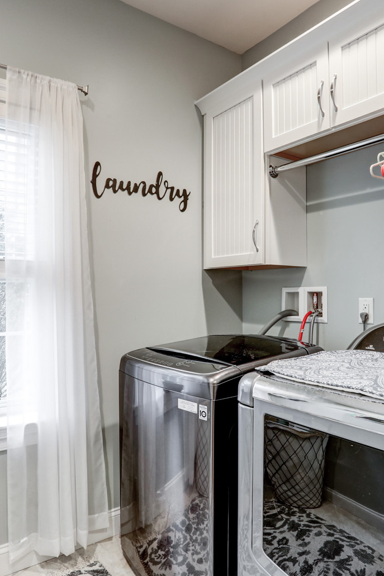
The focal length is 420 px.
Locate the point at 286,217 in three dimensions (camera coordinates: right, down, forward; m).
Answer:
(0.48, -0.35, 2.12)

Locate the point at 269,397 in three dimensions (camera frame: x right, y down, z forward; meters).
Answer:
(0.20, 0.29, 1.10)

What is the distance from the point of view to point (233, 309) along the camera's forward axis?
2602mm

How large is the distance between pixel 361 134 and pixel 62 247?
140 cm

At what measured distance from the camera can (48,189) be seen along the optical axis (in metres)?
1.85

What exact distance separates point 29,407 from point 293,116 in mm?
1714

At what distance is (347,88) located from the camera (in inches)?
65.5

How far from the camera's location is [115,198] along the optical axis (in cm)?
214

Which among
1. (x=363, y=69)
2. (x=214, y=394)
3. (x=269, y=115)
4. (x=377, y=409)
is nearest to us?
(x=377, y=409)

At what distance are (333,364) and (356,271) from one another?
89 centimetres

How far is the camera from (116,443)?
2106mm

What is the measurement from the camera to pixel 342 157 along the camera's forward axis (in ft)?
6.65

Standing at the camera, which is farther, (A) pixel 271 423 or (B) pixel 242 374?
(B) pixel 242 374

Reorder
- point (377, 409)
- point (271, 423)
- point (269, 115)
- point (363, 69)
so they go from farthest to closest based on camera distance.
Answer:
1. point (269, 115)
2. point (363, 69)
3. point (271, 423)
4. point (377, 409)

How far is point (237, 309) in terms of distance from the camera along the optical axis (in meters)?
2.62

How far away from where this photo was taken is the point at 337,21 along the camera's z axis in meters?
1.65

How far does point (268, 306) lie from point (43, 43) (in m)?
1.73

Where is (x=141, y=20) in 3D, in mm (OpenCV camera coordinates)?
(-262, -1394, 2237)

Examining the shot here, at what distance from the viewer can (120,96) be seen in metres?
2.16

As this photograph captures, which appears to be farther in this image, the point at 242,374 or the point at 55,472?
the point at 55,472

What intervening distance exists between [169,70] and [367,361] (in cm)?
189

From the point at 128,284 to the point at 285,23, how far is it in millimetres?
1644

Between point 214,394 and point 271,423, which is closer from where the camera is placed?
point 271,423
